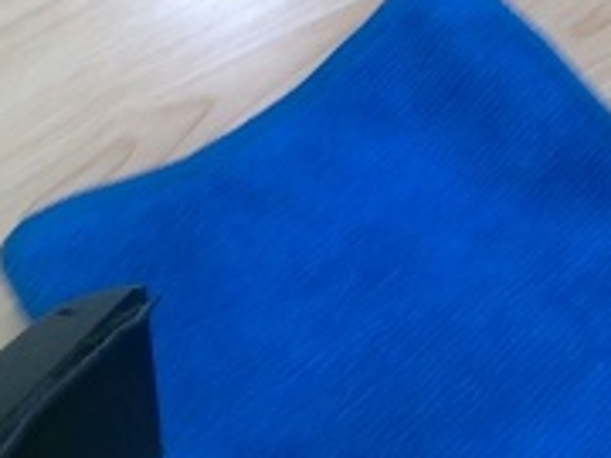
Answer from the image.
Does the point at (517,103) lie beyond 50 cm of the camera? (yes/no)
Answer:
no
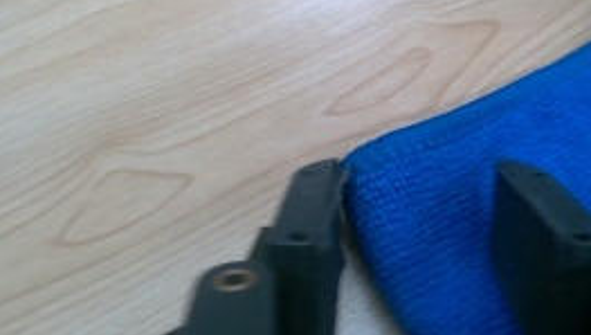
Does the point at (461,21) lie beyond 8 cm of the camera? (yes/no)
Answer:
yes
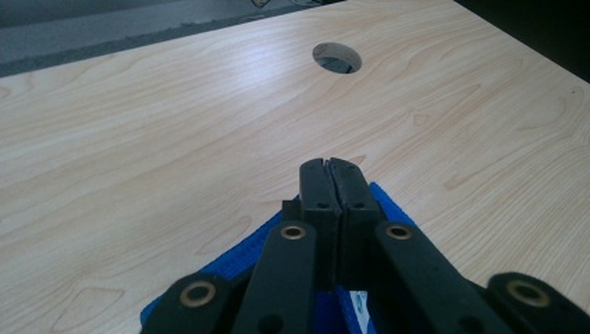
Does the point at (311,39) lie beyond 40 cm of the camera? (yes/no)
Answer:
no
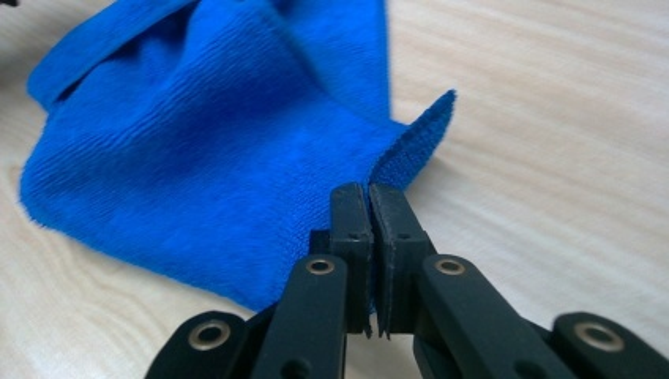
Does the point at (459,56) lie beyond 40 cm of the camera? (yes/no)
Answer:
no
